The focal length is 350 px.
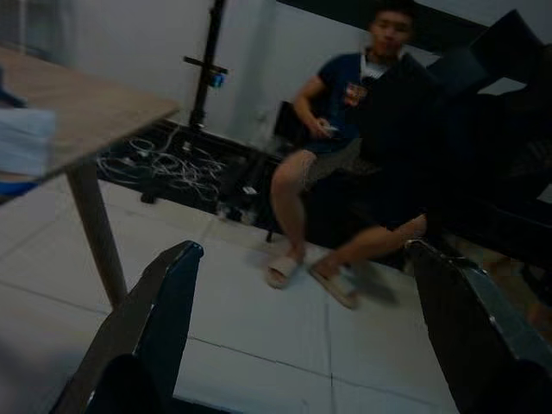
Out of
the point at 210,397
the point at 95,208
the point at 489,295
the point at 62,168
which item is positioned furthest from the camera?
the point at 210,397

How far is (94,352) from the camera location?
0.07 metres

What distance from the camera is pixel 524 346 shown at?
65mm

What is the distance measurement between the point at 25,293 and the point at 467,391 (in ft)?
4.05

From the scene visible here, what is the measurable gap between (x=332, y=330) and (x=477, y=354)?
1207 mm

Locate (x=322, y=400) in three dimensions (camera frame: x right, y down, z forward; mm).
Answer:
(113, 544, 955)

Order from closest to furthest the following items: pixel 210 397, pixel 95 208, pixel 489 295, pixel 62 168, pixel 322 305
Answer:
pixel 489 295 → pixel 62 168 → pixel 95 208 → pixel 210 397 → pixel 322 305

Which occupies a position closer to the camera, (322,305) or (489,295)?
(489,295)

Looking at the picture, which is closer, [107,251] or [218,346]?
[107,251]

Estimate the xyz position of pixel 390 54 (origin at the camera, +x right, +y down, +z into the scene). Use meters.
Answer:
(0.434, -0.584, 1.397)

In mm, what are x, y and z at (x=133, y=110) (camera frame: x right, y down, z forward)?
(-259, -160, 617)

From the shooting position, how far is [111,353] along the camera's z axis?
6.5 cm

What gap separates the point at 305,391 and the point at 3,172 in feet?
2.96

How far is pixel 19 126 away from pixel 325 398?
94.8 cm

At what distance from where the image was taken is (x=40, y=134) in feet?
1.31

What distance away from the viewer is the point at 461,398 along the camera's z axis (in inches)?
2.94

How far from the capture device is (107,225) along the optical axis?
680 mm

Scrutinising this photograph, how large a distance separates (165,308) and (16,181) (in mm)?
350

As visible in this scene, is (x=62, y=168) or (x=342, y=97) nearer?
(x=62, y=168)

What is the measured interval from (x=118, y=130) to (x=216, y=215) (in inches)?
43.87

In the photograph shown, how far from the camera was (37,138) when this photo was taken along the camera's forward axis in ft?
1.29

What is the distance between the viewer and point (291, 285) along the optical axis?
4.427ft

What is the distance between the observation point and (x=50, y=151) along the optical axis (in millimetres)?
401
